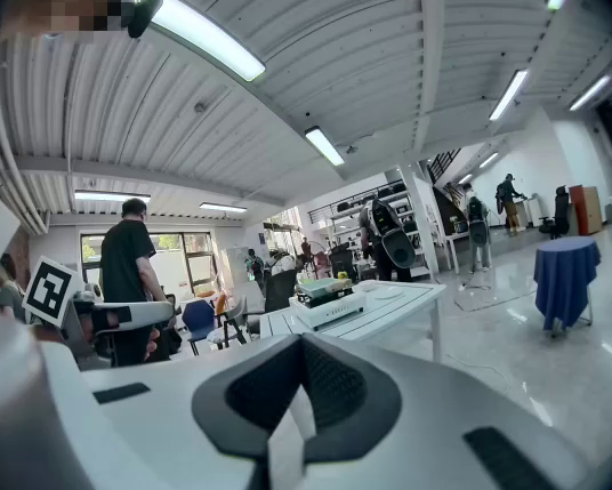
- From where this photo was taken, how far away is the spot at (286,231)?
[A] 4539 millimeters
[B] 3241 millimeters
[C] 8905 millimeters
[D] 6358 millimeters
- [A]
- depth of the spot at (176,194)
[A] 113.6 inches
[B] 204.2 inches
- [A]
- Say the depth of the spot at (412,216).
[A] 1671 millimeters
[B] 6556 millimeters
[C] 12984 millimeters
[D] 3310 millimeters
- [D]
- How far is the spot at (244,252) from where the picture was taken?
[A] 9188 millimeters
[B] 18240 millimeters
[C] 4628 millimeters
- [C]
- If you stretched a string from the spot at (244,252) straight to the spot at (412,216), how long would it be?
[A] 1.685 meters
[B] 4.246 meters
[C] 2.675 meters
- [B]
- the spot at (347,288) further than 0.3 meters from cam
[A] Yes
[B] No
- [A]
